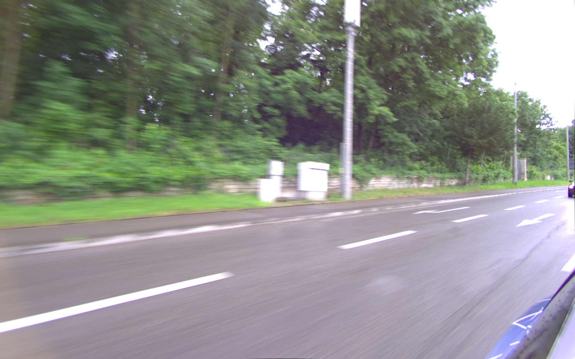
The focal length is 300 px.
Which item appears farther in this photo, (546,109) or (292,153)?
(546,109)

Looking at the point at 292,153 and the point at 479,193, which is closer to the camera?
the point at 292,153

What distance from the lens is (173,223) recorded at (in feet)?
27.4

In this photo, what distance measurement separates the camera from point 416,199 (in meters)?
16.5

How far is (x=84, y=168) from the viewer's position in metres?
9.76

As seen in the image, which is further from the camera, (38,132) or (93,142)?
(93,142)

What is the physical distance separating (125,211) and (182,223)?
2114 mm

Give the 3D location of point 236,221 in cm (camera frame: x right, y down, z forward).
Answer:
(-140, 129, 871)

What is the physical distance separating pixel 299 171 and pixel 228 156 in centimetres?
390

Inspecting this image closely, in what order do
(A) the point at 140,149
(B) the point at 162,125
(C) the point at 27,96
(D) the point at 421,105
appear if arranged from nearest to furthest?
(A) the point at 140,149 → (B) the point at 162,125 → (C) the point at 27,96 → (D) the point at 421,105

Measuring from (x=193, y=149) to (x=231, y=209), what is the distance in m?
4.41

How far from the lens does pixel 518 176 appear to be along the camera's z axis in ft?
133

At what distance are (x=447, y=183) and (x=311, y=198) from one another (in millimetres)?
18313

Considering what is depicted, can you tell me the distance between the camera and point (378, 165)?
74.0 ft

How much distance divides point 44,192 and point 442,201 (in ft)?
58.4

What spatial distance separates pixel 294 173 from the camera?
1556cm

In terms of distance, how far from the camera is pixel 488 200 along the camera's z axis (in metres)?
17.8

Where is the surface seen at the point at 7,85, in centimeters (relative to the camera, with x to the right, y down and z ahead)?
(-1175, -371, 1262)

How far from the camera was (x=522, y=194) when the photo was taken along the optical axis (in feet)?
75.7

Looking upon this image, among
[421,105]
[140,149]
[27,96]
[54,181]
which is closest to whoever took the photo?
[54,181]

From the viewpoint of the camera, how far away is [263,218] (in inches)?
366

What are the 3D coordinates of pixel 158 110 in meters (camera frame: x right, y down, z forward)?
(-5.83, -2.93, 13.87)

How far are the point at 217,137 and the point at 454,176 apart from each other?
74.8ft
